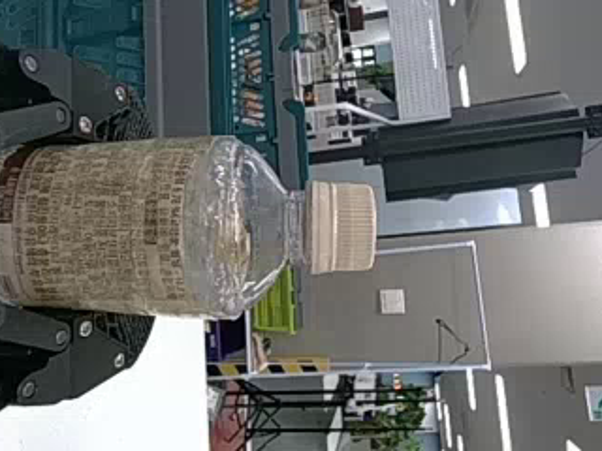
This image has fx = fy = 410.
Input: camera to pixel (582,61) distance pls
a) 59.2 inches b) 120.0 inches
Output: b
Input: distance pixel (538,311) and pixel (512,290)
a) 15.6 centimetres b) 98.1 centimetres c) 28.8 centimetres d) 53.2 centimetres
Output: a
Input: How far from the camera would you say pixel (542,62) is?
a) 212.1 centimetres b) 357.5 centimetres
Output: b
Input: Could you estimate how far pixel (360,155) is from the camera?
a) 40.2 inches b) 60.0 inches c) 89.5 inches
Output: b
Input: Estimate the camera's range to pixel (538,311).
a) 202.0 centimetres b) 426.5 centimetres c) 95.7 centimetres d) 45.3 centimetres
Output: a
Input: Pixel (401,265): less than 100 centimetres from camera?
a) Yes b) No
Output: b
